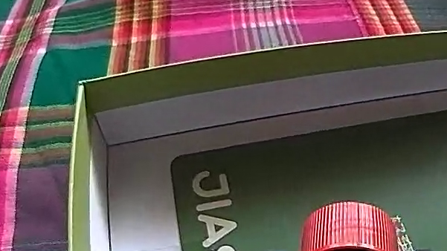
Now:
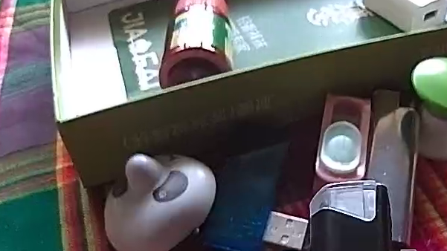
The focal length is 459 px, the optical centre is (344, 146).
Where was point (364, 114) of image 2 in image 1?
out of view
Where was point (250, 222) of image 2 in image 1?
out of view
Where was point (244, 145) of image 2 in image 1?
out of view
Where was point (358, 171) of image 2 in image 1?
out of view
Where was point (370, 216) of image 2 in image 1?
out of view
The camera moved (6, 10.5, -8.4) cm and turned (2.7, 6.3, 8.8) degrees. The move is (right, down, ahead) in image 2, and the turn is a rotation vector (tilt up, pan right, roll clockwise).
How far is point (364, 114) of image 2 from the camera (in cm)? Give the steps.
In image 1: out of view, so can't triangulate
Depth by eye ≈ 17.8 cm
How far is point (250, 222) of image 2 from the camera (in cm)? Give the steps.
In image 1: out of view, so can't triangulate
Depth by eye ≈ 14.9 cm
